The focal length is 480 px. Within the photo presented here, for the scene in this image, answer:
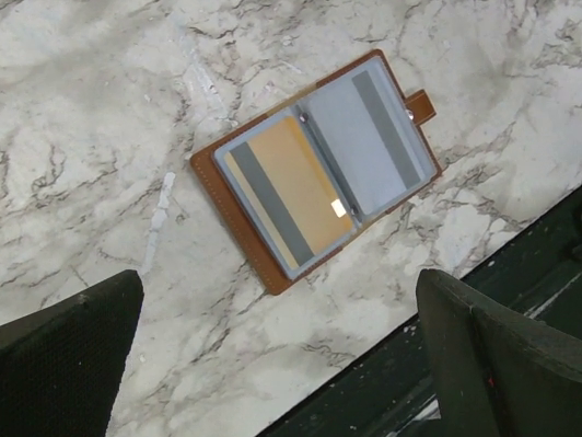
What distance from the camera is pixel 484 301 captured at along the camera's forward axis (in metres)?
0.11

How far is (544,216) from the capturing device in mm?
399

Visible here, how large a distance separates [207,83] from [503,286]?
279 mm

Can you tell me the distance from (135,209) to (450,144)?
0.769 ft

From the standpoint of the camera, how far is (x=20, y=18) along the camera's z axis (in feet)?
0.85

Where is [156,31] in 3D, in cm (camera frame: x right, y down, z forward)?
(-8.0, -11.2, 28.4)

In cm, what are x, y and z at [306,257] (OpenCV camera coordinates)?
(1.0, 2.6, 30.8)

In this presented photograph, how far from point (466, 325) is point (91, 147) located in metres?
0.23

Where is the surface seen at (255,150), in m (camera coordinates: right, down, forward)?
(-0.022, -0.042, 0.294)

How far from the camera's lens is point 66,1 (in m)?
0.27

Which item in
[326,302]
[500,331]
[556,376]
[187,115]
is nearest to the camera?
[556,376]

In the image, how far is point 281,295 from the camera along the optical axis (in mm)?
314

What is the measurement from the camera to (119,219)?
10.95 inches

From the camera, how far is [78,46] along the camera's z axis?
0.27 metres

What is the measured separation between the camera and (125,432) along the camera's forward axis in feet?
0.92

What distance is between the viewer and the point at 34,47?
0.26 m

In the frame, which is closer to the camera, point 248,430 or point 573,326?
point 248,430

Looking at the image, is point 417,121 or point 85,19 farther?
point 417,121

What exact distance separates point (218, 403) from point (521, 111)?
1.067 ft

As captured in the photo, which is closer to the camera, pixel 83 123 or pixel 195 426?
pixel 83 123

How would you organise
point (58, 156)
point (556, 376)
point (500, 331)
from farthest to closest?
point (58, 156) → point (500, 331) → point (556, 376)

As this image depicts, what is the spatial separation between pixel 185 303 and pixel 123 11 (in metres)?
0.18

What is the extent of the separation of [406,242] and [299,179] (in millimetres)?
100
